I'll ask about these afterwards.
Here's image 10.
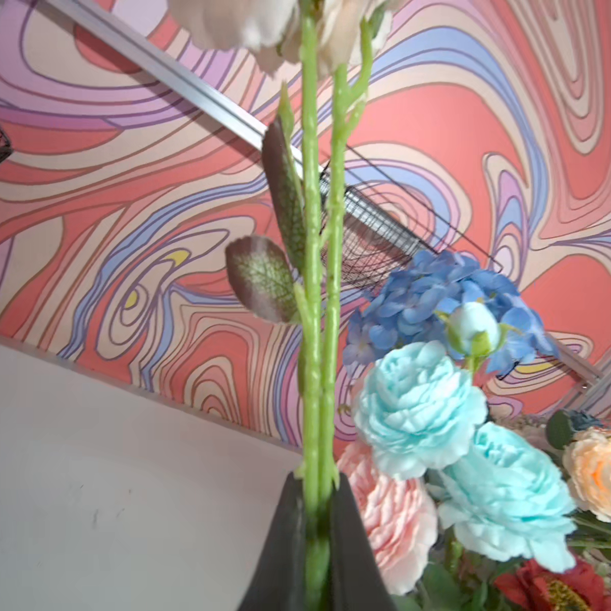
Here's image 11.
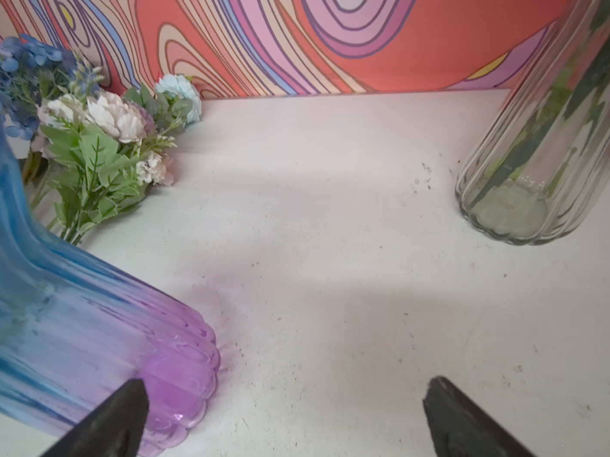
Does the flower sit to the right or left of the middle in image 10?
right
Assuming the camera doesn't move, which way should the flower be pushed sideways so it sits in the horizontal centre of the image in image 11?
right
